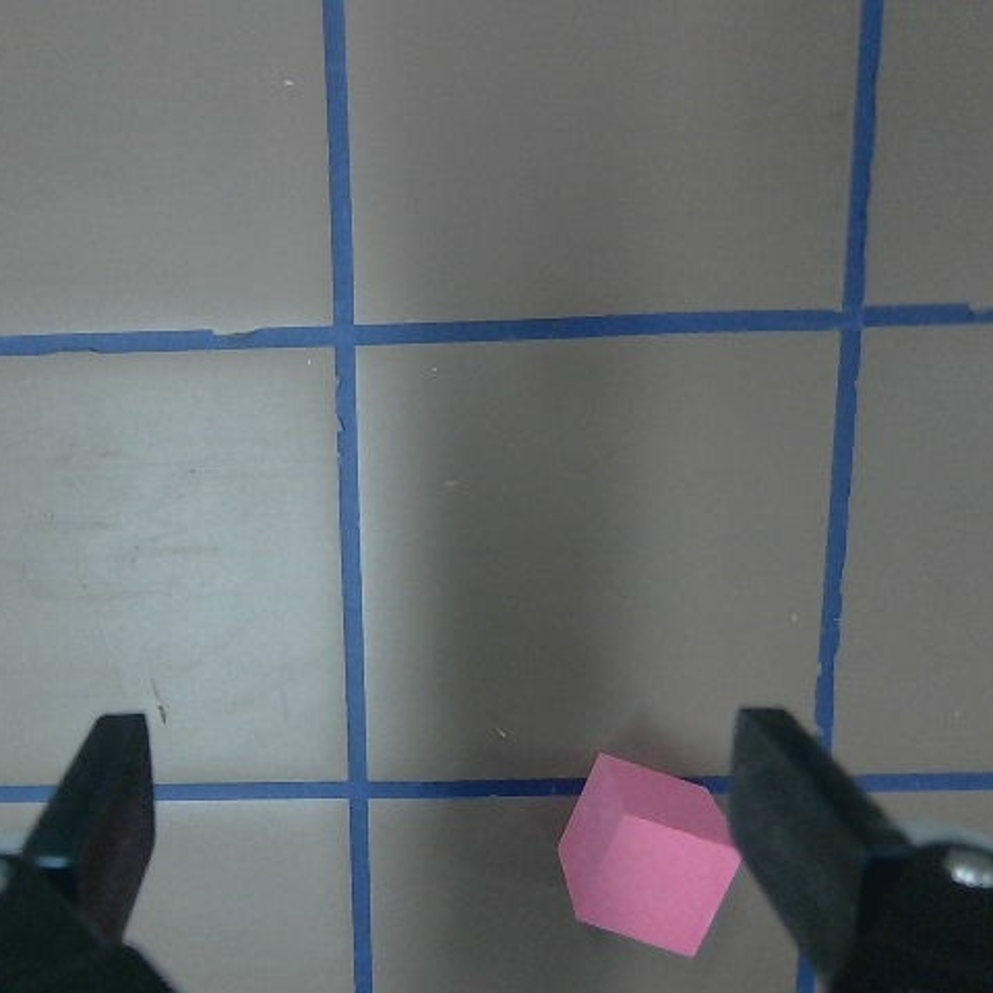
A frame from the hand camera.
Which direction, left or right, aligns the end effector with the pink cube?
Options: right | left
right
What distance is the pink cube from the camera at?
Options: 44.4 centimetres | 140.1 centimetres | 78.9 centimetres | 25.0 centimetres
44.4 centimetres
